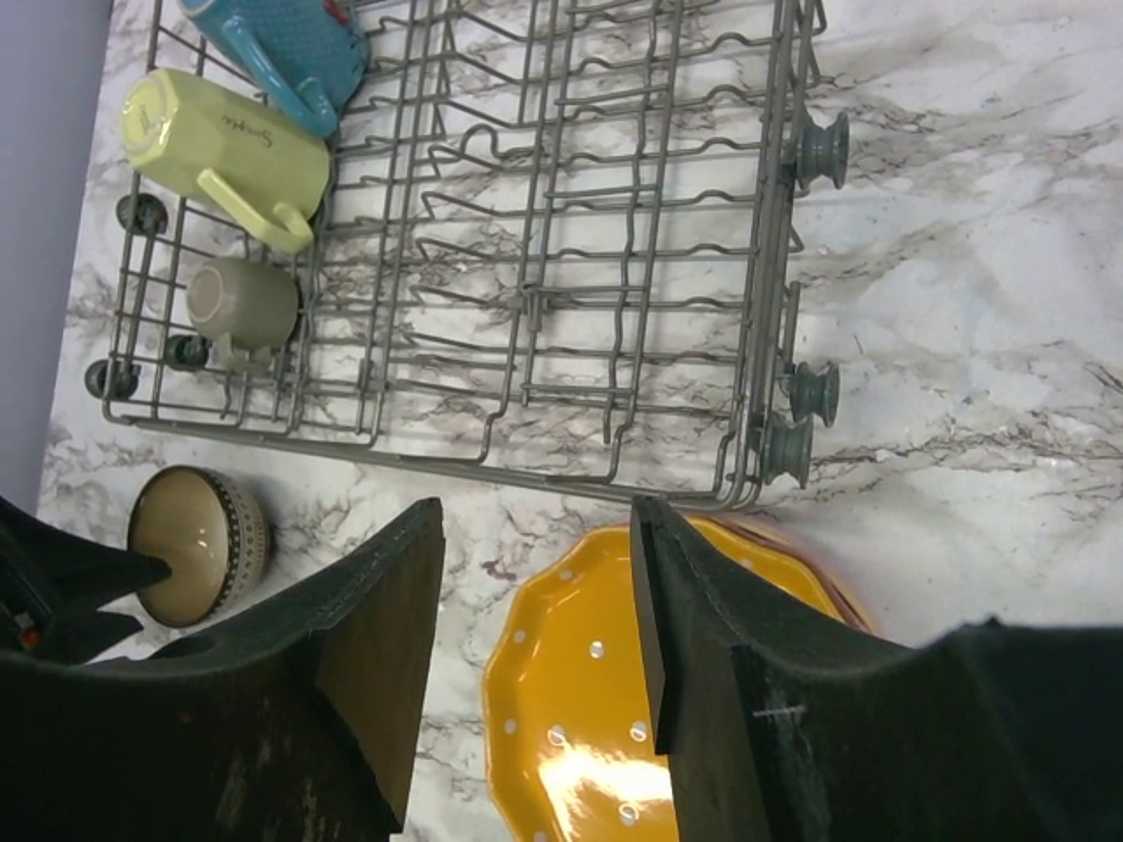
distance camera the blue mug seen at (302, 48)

It's about 45.1 centimetres away.

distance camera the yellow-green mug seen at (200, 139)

It's about 42.1 centimetres away.

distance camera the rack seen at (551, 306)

It's about 42.3 centimetres away.

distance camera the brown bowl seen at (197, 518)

It's about 51.9 centimetres away.

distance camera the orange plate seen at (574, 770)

It's about 34.0 centimetres away.

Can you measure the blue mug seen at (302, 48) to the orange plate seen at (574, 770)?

approx 47.2 centimetres

